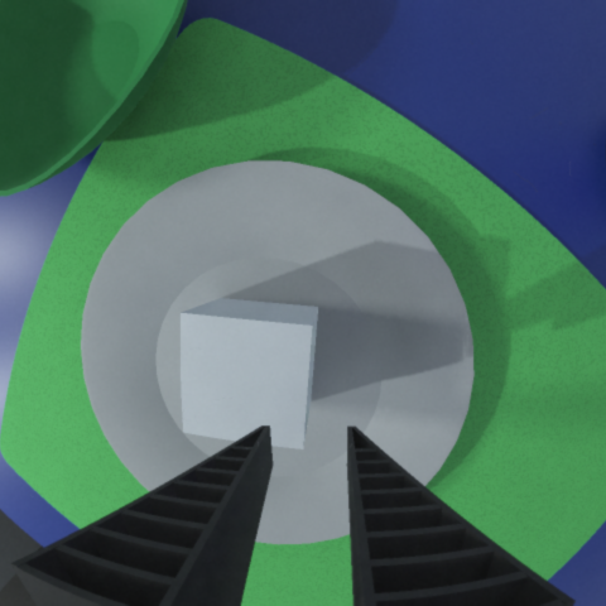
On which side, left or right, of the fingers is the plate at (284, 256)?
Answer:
left
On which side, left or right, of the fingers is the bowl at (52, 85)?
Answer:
left
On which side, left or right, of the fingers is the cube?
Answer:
left
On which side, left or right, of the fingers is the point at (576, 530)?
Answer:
right
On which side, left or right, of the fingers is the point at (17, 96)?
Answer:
left
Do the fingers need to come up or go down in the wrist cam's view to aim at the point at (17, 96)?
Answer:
up
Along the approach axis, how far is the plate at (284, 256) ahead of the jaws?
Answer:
5.7 centimeters
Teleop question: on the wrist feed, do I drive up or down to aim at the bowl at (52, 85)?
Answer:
up
